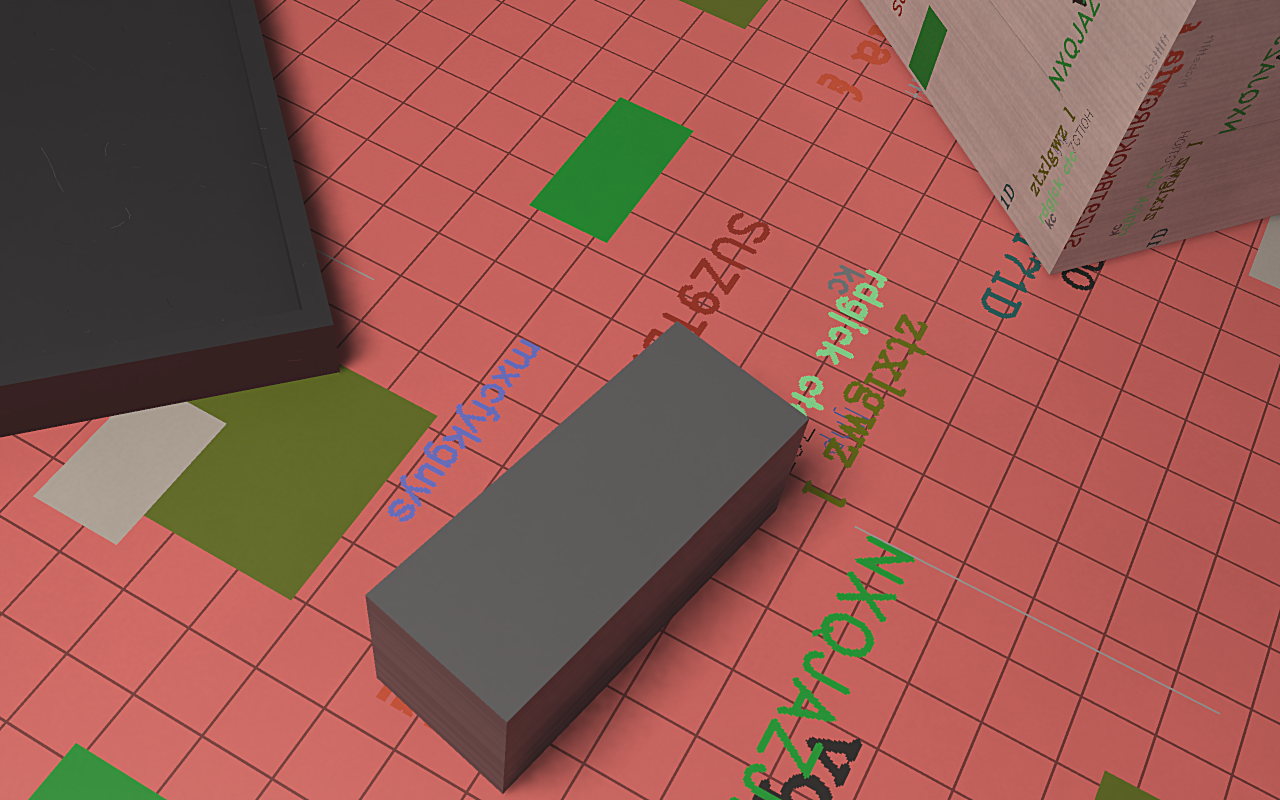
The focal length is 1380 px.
how far away is the spot at pixel [517, 451] from the camera in this shot
I need it in millimetres.
222

Check whether the spot at pixel [448, 505] lies at a greater depth than the block at [582, 552].
yes

What's the depth of the spot at pixel [1111, 202] in this frame? I need it in millimetres.
241

Say whether the spot at pixel [836, 663] is located less than 330 mm from the camera that shot this.
yes

Find the distance between the spot at pixel [939, 426] and the camera. I need it in millimetres.
233

Estimate the real-world distance between the block at [582, 552] and the spot at pixel [1111, 202]. I need it in millimetres.
120

What's the as-the-crow-flies distance from the spot at pixel [448, 505] to the spot at pixel [517, 451]? I need it in millimetres.
15

What depth would a depth sensor at the camera report for the spot at pixel [41, 348]? I need it in millimetres.
220

